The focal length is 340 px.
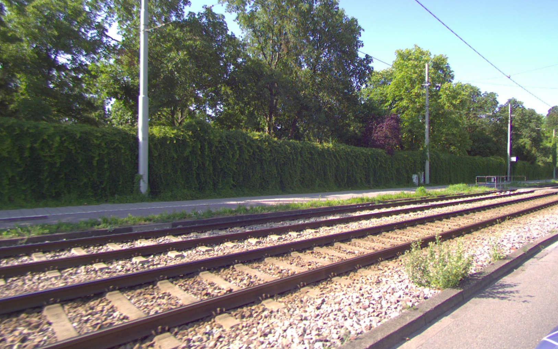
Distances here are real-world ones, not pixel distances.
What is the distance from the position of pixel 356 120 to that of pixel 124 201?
71.6ft

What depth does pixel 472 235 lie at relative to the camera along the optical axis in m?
8.22

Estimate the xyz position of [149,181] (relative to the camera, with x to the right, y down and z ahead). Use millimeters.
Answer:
(-5262, 267, 13849)

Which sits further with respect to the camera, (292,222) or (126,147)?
(126,147)

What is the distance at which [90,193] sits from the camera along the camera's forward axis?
12.3m

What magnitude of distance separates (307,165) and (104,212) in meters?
11.9

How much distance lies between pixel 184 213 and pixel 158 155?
497cm

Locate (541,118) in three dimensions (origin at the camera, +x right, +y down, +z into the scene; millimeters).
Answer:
(51458, -10550, 66218)

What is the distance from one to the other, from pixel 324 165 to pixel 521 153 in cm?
5314

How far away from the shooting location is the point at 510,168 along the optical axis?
47.6 m

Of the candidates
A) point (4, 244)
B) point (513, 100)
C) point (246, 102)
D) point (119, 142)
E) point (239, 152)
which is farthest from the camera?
point (513, 100)

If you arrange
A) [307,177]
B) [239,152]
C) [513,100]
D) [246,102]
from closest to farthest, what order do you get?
[239,152] → [307,177] → [246,102] → [513,100]

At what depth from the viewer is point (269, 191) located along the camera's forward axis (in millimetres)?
17406

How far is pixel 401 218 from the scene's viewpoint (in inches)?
438

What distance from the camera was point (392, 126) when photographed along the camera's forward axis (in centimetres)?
2645

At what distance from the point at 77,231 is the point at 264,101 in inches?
851

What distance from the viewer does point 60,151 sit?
11.7 meters

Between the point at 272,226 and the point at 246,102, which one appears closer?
the point at 272,226

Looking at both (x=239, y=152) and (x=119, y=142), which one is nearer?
(x=119, y=142)

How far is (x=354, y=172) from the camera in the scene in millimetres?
23036

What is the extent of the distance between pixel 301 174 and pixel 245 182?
4.05 meters

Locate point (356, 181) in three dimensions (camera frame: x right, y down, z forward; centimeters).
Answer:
(528, 45, 2315)

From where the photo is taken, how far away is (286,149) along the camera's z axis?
737 inches
